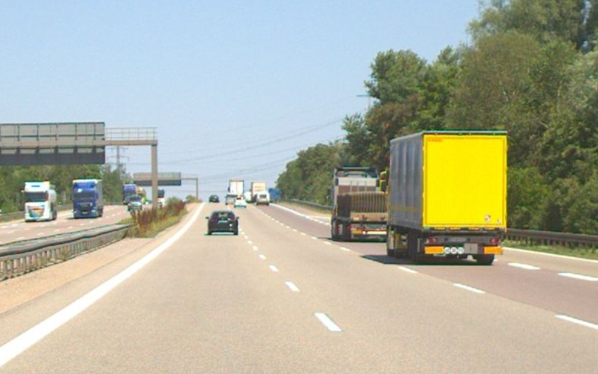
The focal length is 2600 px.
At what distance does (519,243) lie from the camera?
77.9 meters

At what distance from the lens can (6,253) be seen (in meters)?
53.2

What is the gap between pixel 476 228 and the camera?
256 feet

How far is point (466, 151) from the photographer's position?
3073 inches
